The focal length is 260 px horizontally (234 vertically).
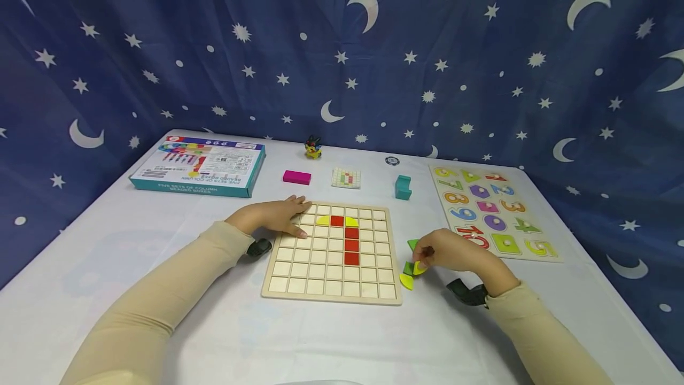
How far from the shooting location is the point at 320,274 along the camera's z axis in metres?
0.427

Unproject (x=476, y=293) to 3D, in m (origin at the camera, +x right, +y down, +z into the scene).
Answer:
(0.194, 0.161, 0.369)

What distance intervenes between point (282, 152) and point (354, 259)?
37.3 cm

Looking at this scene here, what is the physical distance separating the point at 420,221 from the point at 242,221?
0.360 meters

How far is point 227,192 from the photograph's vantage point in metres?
0.518

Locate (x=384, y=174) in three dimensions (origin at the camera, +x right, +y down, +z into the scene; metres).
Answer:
(0.108, -0.052, 0.654)

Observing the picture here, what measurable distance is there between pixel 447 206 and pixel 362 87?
1.186 ft

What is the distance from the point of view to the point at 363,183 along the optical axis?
0.617 metres

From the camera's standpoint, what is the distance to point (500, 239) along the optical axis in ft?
1.743

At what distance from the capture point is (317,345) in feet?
1.142

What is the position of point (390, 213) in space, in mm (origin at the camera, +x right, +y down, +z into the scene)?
(105, 49, 551)

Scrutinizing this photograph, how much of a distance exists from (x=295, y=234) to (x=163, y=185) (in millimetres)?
289

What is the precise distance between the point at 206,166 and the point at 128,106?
238 millimetres

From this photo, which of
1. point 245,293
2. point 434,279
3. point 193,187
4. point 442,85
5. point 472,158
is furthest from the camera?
point 472,158

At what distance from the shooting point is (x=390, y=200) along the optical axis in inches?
22.90

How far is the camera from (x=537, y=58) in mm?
552

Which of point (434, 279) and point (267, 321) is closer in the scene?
point (267, 321)

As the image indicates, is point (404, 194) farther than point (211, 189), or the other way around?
point (404, 194)

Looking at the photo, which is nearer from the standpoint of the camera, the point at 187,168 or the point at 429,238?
the point at 429,238

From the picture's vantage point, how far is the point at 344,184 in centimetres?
60.7

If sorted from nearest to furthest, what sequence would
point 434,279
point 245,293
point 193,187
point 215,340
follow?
1. point 215,340
2. point 245,293
3. point 434,279
4. point 193,187

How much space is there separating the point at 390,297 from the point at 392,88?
1.616ft

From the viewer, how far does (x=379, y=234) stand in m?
0.503
